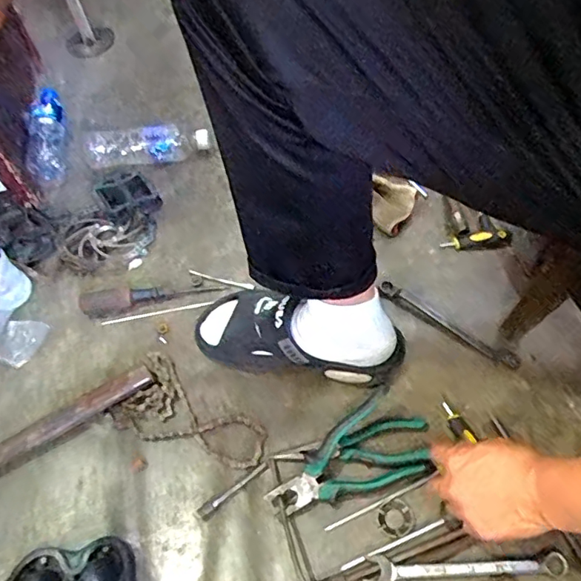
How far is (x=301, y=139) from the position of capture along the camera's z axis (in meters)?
0.41

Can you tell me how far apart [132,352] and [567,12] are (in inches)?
24.68

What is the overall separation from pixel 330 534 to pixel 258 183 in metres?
0.39

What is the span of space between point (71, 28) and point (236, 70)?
935mm

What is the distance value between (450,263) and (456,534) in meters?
0.38

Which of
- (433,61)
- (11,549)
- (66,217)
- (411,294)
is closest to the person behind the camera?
(433,61)

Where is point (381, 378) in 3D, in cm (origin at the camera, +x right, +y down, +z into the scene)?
(11.6, 11.3, 67.5)

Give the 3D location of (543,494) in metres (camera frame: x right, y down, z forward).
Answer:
(0.202, 0.163, 0.417)

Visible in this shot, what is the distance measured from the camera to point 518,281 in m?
0.77

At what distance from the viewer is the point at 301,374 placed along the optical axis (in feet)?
2.33

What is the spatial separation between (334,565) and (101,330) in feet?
1.47

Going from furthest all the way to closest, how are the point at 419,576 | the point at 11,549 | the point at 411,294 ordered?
1. the point at 411,294
2. the point at 11,549
3. the point at 419,576

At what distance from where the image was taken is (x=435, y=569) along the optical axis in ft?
1.82

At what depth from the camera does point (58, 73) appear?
1.10 m

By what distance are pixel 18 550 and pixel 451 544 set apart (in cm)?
49.3

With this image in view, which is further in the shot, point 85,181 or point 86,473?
point 85,181

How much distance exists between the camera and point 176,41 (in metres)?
1.22

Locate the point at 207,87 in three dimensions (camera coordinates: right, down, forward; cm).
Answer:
(-6.6, -16.2, 42.9)

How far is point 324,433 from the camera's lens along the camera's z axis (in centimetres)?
65.8

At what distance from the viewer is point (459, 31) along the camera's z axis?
0.36 meters

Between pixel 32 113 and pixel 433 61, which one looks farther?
pixel 32 113

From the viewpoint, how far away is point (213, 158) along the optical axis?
95.4 cm

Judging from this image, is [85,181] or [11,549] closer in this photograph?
[11,549]
